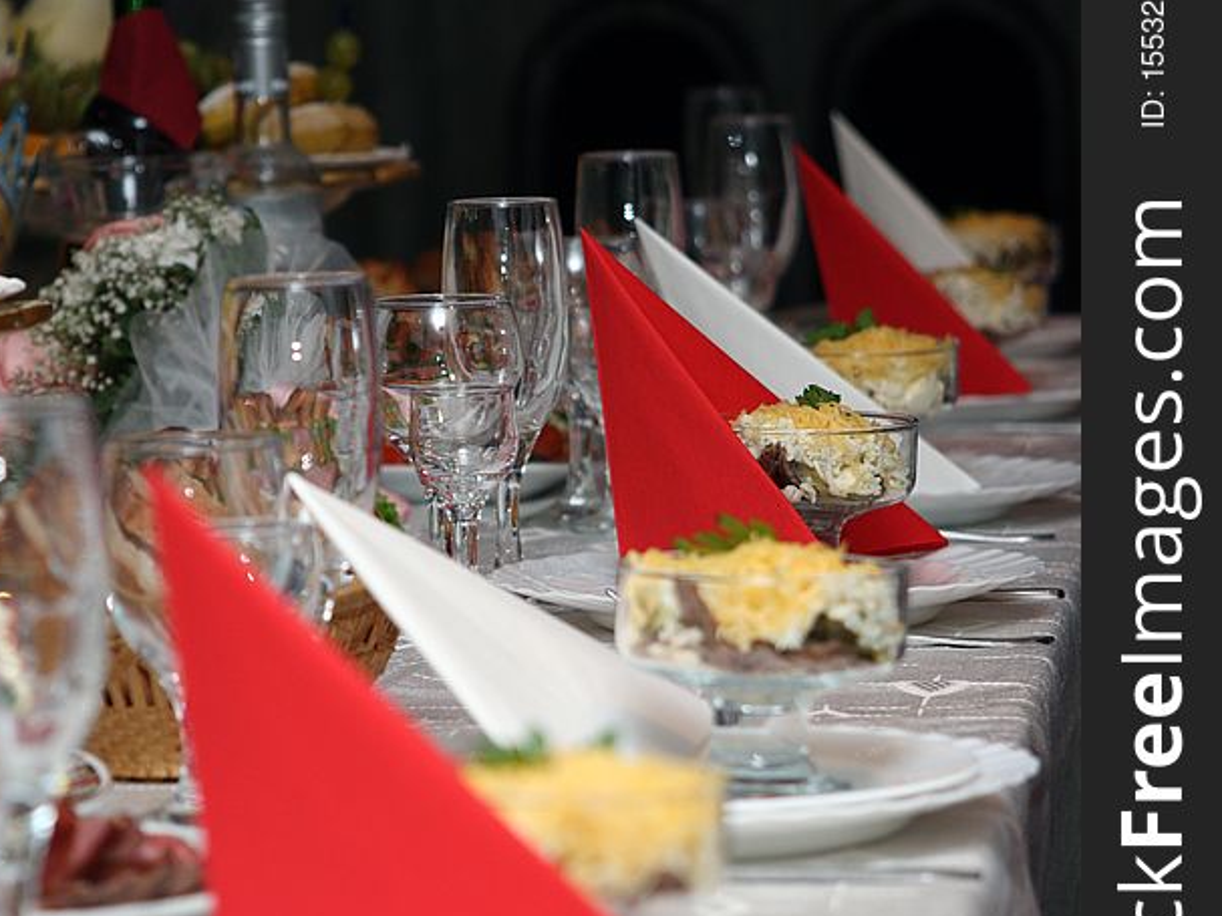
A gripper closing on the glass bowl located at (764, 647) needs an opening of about 0.09 metres.
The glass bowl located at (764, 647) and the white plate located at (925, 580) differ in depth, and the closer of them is the glass bowl.
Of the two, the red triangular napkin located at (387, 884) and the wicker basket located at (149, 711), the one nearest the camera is the red triangular napkin.
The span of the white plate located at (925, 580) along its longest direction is 0.24 metres.
